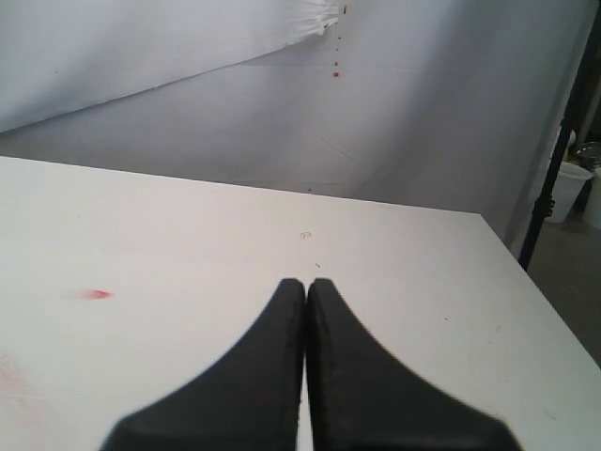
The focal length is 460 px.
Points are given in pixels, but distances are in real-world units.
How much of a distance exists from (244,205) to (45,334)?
1.037 ft

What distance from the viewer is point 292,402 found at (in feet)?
0.208

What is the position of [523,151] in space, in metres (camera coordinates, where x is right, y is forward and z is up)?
(0.481, 1.004, 0.119)

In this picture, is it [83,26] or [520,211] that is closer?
[83,26]

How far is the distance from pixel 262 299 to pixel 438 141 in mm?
661

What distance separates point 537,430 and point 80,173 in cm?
62.6

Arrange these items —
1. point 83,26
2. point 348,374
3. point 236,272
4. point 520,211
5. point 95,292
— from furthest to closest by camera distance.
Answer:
point 520,211 → point 83,26 → point 236,272 → point 95,292 → point 348,374

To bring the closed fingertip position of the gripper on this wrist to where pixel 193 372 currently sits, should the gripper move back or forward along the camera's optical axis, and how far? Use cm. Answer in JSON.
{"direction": "forward", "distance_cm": 24.9}

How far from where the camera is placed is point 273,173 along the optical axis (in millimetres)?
1006

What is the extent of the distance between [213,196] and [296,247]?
16.6cm

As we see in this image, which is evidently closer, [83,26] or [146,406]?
[146,406]

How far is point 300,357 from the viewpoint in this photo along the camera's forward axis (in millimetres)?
96

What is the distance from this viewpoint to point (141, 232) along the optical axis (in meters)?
0.548

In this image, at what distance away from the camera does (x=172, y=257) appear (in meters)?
0.509

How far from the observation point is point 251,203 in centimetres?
66.0

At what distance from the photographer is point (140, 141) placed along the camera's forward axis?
3.176ft

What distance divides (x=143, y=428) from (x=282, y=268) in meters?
0.469

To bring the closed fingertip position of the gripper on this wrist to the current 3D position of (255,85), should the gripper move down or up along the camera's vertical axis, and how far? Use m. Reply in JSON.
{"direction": "up", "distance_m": 0.275}

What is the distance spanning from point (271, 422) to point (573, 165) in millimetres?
2960

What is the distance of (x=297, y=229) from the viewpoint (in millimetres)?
607

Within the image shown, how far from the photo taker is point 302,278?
506mm

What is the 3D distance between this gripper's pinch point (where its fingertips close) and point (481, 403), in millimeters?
327

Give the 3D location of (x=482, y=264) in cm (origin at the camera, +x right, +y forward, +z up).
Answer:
(23.2, 59.3, -7.3)

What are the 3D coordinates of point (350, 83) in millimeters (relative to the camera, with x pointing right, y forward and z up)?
(102, 931, 248)

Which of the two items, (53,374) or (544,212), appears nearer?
(53,374)

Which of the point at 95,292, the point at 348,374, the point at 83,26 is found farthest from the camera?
the point at 83,26

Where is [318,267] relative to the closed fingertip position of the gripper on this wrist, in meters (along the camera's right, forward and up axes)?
(0.020, 0.412, -0.036)
